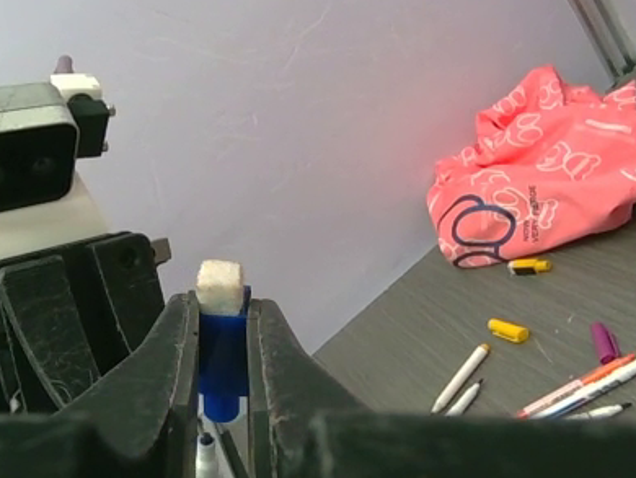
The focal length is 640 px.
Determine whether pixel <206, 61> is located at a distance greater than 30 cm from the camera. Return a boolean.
True
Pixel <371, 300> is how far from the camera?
Around 88.0 cm
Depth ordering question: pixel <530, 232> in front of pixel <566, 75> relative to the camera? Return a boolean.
True
